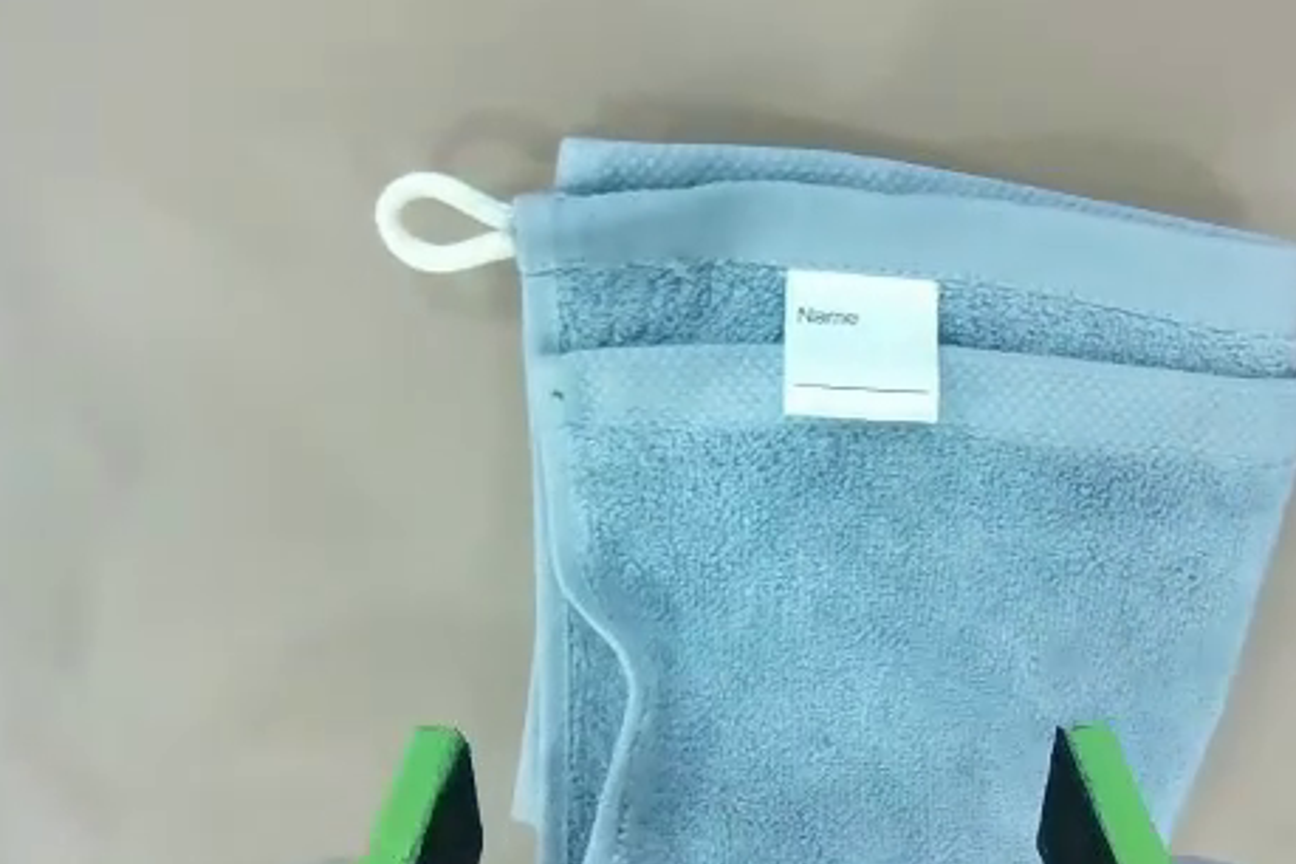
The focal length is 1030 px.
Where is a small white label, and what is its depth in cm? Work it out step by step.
Location: (859, 337)
Edges: (786, 347), (936, 347)
Size in pixels = 936 - 786 = 150 px
Actual size ≈ 3.0 cm
Distance = focal length · actual size / size in pixels = 1030 · 3.0 / 150 = 20.6 cm
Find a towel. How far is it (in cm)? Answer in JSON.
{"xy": [823, 633], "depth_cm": 22.1}
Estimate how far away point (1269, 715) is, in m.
0.248
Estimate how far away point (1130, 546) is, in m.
0.215
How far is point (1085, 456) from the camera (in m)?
0.207
